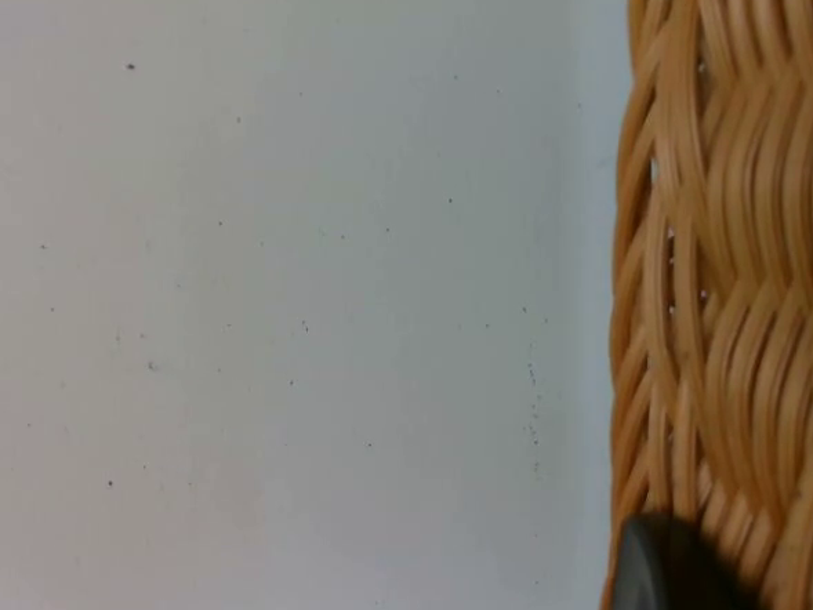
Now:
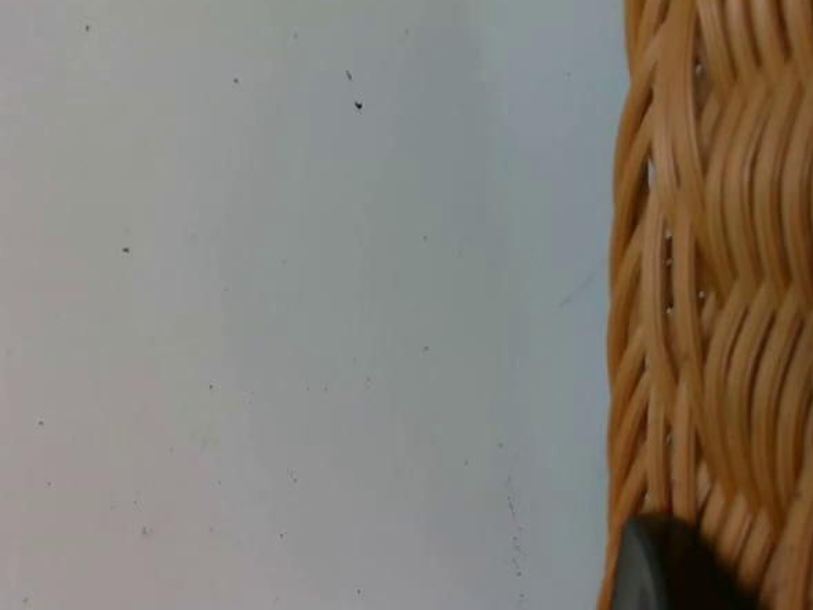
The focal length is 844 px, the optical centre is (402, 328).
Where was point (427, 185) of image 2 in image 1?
[461, 20]
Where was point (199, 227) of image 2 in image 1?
[211, 47]
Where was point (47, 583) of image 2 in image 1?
[50, 406]
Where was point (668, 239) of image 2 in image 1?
moved
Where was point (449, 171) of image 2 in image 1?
[487, 6]
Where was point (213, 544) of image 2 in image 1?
[220, 382]
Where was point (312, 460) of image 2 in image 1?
[326, 306]
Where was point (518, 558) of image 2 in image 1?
[536, 422]
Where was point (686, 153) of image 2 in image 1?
moved
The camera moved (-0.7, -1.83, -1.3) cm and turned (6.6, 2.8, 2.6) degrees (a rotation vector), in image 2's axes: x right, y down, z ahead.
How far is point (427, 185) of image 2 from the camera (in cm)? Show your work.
Match in image 1: (461, 20)
Lens distortion: small
Corrected for the turn = (461, 20) rotated by (-6.6, -2.8, -2.6) degrees = (407, 125)
Parallax in y = 125 − 185 = -60 px
Pixels from centre = 125 − 328 = -203 px
Depth = (focal length × move down − pixels from centre × move ahead) / parallax = (844 × (-1.83) − (-203) × (-1.3)) / (-60) = (-1544.52 − 263.9) / (-60) = -1808.42 / (-60) = 30.1 cm
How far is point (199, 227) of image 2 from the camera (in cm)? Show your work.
Match in image 1: (211, 47)
Lens distortion: small
Corrected for the turn = (211, 47) rotated by (-6.6, -2.8, -2.6) degrees = (163, 158)
Parallax in y = 158 − 227 = -69 px
Pixels from centre = 158 − 328 = -170 px
Depth = (focal length × move down − pixels from centre × move ahead) / parallax = (844 × (-1.83) − (-170) × (-1.3)) / (-69) = (-1544.52 − 221) / (-69) = -1765.52 / (-69) = 25.6 cm
